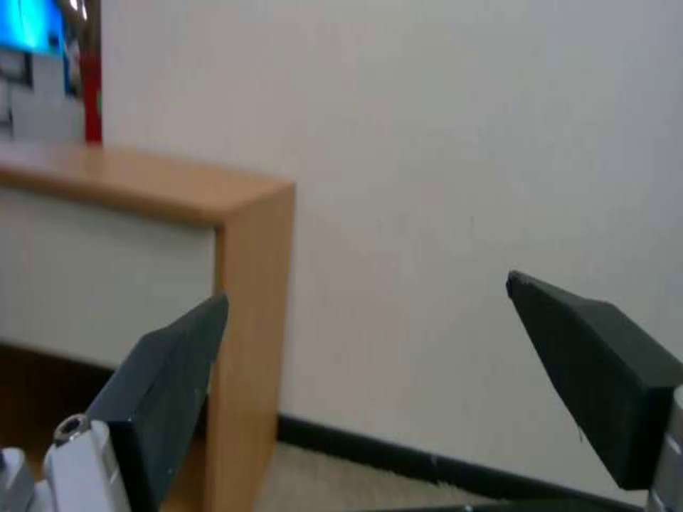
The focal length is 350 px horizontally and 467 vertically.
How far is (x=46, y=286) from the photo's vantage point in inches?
15.18

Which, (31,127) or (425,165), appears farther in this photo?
(31,127)

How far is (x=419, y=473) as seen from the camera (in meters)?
0.709

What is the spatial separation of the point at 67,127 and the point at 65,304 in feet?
2.285

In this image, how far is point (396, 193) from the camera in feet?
2.014

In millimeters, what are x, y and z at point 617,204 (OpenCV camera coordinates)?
(458, -65, 570)

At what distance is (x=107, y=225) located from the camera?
364mm

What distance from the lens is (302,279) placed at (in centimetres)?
66.5

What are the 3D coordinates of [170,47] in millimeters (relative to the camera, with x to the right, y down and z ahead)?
(-308, -283, 622)

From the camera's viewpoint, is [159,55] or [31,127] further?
[31,127]

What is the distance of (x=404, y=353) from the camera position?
2.178 ft

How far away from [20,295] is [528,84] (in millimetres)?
728

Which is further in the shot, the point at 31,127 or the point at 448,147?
the point at 31,127

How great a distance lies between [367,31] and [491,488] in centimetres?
69.1

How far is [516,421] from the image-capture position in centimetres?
65.7

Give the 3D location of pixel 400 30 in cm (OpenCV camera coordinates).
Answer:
(9.7, -27.9, 56.9)

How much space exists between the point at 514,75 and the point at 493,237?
0.660 feet

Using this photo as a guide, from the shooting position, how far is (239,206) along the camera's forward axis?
1.292 feet

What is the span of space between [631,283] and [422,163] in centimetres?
38.9

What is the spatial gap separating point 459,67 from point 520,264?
275 millimetres

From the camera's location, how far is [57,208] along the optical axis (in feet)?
1.194
